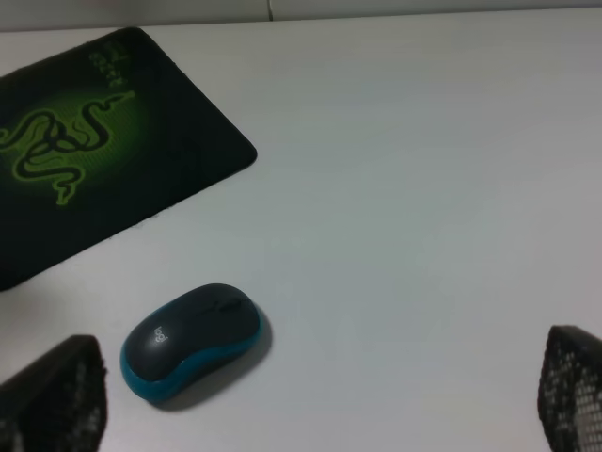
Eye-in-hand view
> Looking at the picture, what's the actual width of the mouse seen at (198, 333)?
5.5 cm.
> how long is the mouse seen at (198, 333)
9.6 cm.
